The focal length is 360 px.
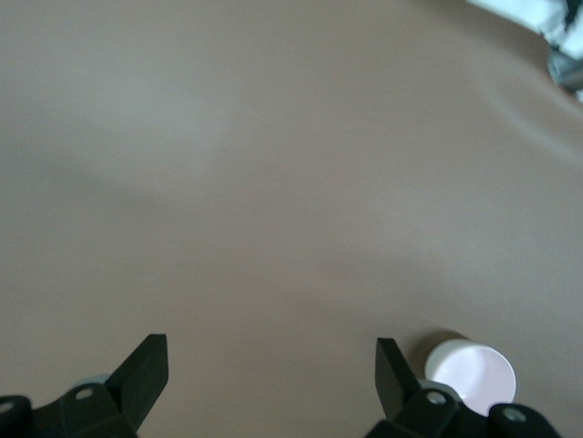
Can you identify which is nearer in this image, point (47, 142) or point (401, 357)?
point (401, 357)

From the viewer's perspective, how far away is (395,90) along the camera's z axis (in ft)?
1.638

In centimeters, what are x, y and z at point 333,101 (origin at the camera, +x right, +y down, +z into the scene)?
(5.9, -16.6, 49.9)

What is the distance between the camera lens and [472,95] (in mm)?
501

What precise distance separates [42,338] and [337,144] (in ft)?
1.700

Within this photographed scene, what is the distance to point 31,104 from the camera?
49.3 cm

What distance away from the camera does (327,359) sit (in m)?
0.528

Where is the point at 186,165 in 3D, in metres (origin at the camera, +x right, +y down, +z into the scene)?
(-0.148, -0.075, 0.503)

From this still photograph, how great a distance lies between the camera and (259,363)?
0.527 metres

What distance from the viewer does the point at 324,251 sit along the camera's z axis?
0.517m

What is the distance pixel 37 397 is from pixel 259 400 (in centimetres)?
33.1

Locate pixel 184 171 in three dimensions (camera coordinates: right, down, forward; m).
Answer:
(-0.152, -0.067, 0.504)

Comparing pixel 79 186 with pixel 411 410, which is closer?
pixel 411 410

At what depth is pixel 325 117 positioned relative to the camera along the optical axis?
0.501 meters

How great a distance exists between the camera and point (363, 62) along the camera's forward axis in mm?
495

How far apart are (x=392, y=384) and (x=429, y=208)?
0.432m

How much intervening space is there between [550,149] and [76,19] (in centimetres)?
69.2

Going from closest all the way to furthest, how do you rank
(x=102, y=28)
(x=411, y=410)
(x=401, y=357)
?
(x=411, y=410)
(x=401, y=357)
(x=102, y=28)

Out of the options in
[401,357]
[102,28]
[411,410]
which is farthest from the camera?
[102,28]

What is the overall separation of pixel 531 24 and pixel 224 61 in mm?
410

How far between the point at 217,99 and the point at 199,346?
35.9cm

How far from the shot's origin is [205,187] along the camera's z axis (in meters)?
0.506
